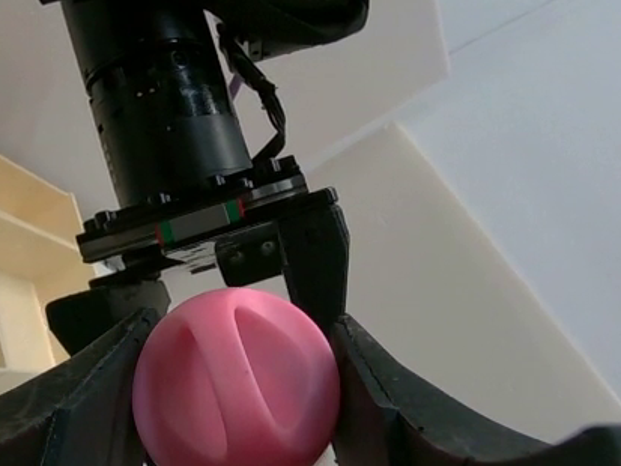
Tell me the distance from the viewpoint to pixel (493, 405). (Unit: metres) Roughly is fine. Tell me briefly.
The distance between the lens and pixel (493, 405) is 0.68 m.
What's the straight distance from pixel (591, 206) over to pixel (417, 114)? (Unit: metres) Roughly is fine. Tell me briefly.
The distance separating pixel (591, 206) and pixel (417, 114) is roughly 0.27 m.
Please tell me whether pixel (191, 436) or pixel (430, 441) is farther from the camera. Tell me briefly.
Of pixel (191, 436) and pixel (430, 441), the one farther from the camera is pixel (191, 436).
what's the gap in depth from pixel (278, 381) to pixel (290, 137)
(Unit: metres) Roughly is fine. Tell me briefly.
Measured from the camera, pixel (290, 137) sits behind pixel (278, 381) by 0.72 m.
Need to know the nearer one: pixel (591, 206) or pixel (417, 114). Tell me briefly.
Of pixel (591, 206) and pixel (417, 114), the lower depth value goes to pixel (591, 206).
